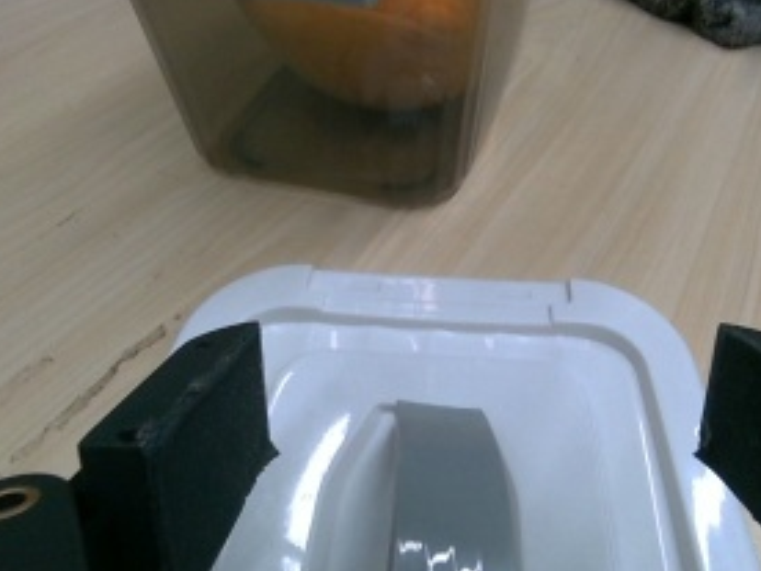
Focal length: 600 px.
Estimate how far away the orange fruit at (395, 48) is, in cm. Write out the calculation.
Actual size ≈ 6.9 cm
Opposite edges: (274, 48), (472, 48)
Apparent size = 472 - 274 = 198 px
Depth = focal length * actual size / apparent size = 600 * 6.9 / 198 = 20.9 cm
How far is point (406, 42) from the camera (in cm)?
19.9
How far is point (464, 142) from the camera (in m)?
0.246
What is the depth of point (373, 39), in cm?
19.9
